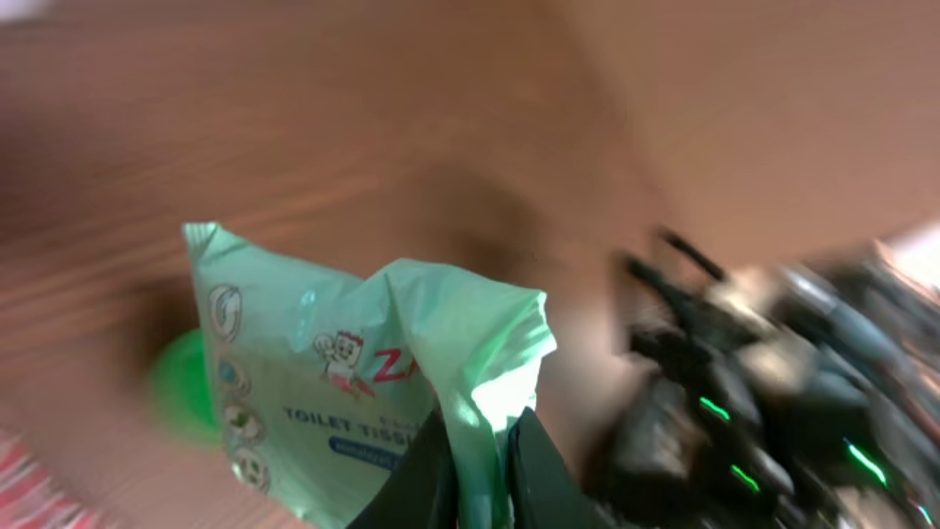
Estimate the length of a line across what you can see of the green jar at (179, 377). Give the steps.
Physical size ≈ 6.3 cm
Edges: (173, 342), (190, 436)
Size in the image = √((190 - 173)² + (436 - 342)²) = 96 px
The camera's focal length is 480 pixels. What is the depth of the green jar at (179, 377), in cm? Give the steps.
Depth = focal length × physical size / size in the image = 480 × 6.3 / 96 = 31.5 cm
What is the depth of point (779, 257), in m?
0.816
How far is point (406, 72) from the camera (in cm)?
54.0
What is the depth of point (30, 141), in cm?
30.1
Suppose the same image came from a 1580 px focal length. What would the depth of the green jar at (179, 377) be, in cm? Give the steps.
Depth = focal length × physical size / size in the image = 1580 × 6.3 / 96 = 103.7 cm
